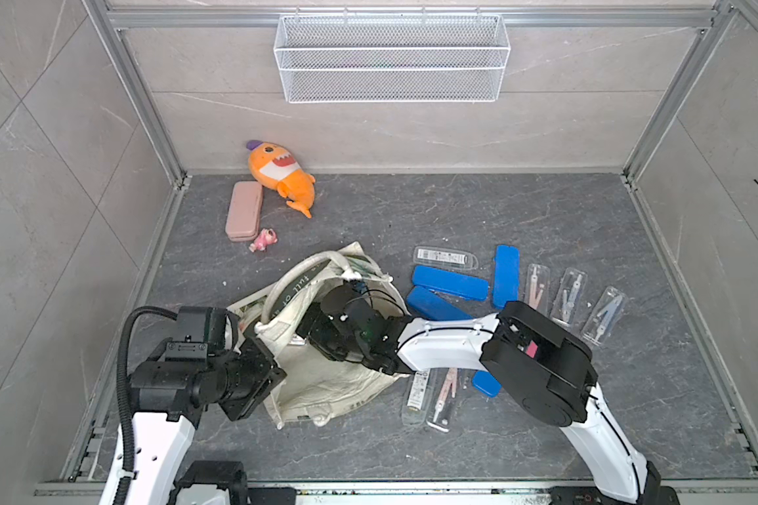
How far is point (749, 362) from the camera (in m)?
0.907
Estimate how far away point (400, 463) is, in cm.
80.4
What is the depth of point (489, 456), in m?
0.809
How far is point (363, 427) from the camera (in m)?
0.837
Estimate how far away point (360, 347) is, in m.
0.743
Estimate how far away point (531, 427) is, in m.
0.839
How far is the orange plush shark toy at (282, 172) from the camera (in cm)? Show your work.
Real size ≈ 21.2 cm
Opposite edges: (247, 148), (316, 197)
Apparent size = √((316 − 247)² + (197 − 148)²) = 85 px
Focal length ≈ 480 px
Distance = focal length × real size ÷ apparent size = 480 × 21.2 ÷ 85 = 119.7 cm
